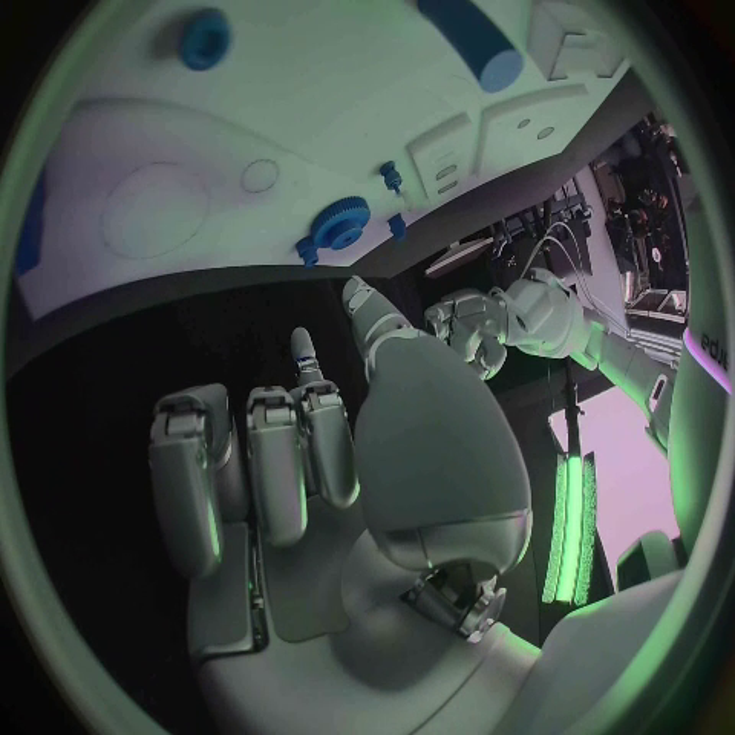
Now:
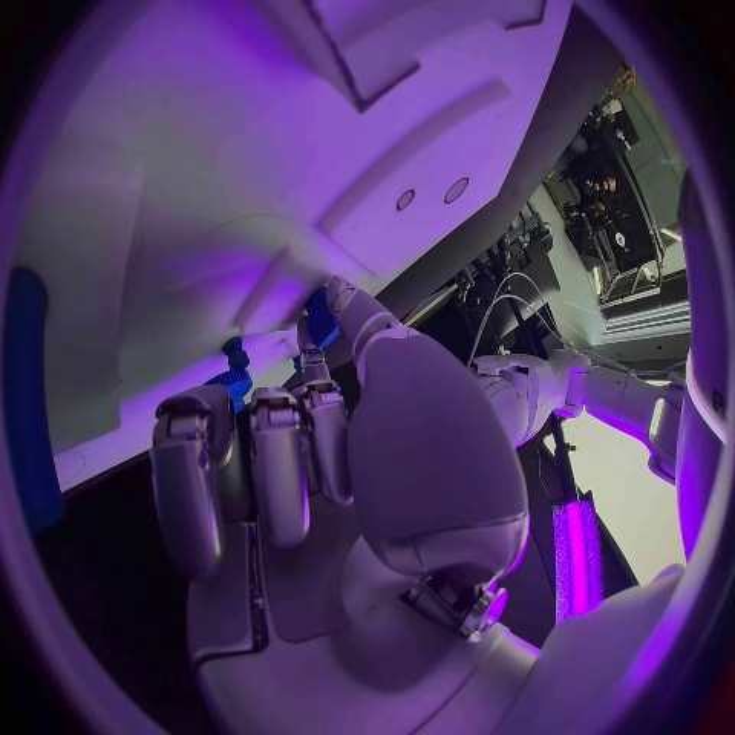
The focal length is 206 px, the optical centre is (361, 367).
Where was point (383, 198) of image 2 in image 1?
[515, 117]
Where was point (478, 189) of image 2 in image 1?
[553, 140]
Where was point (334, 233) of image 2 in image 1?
[488, 123]
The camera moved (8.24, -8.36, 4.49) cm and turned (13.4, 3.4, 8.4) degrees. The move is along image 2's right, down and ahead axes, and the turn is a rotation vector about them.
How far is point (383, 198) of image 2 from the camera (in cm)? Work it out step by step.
In image 1: (515, 117)
Lens distortion: too large to triangulate
Depth ~ 8.6 cm
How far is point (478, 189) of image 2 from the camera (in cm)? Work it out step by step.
In image 1: (553, 140)
Lens distortion: too large to triangulate
Depth ~ 13.0 cm
